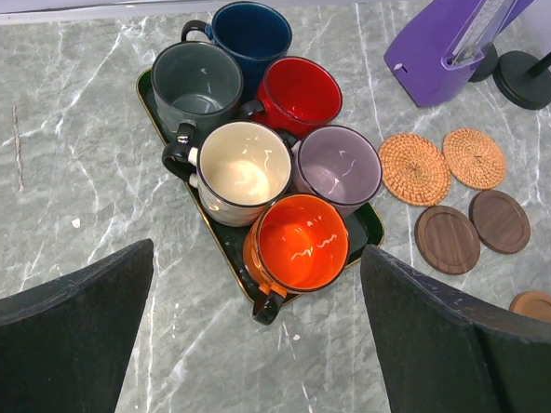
is the dark brown coaster at <446, 237> on the gripper's right side
Yes.
Which is closer, the black tray at <363, 224> or the orange cup at <295, 247>, to the gripper fingertips?
orange cup
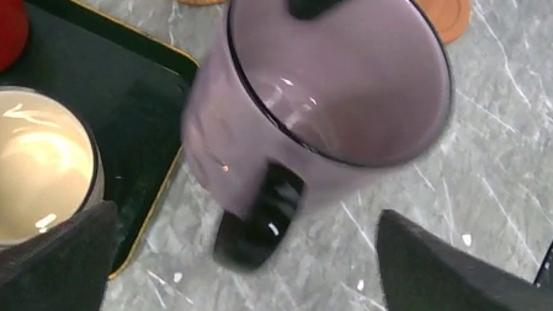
is the black tray at <125, 81> on the gripper's right side
No.
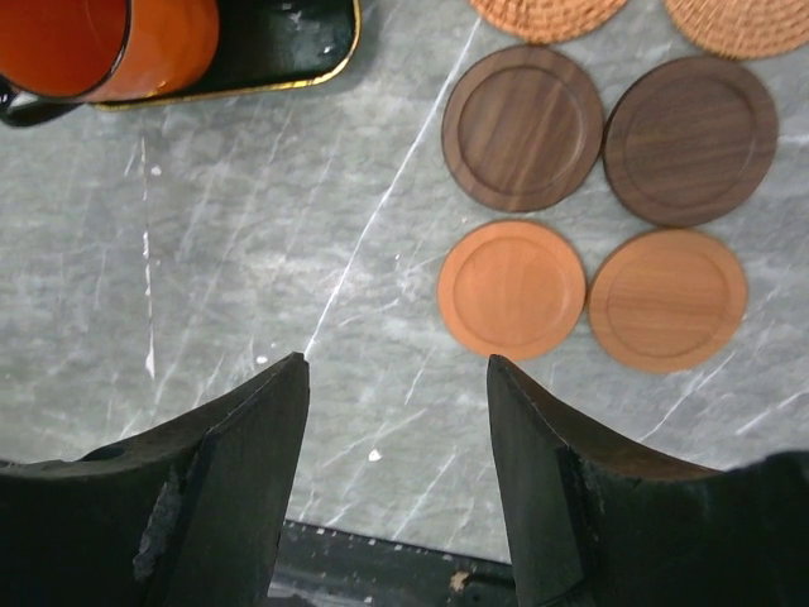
is the orange cup at <71, 53> on the gripper's right side
No.
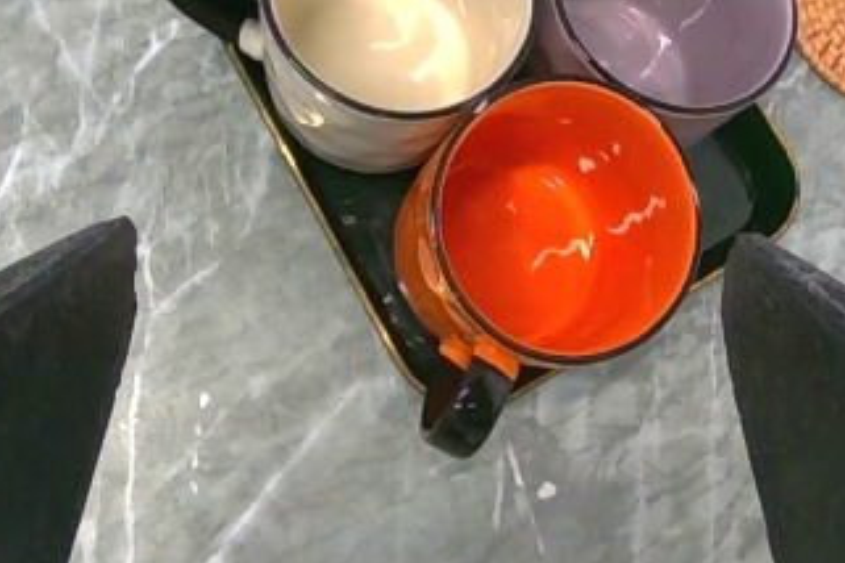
is the black tray at <743, 164> on the gripper's right side
Yes.
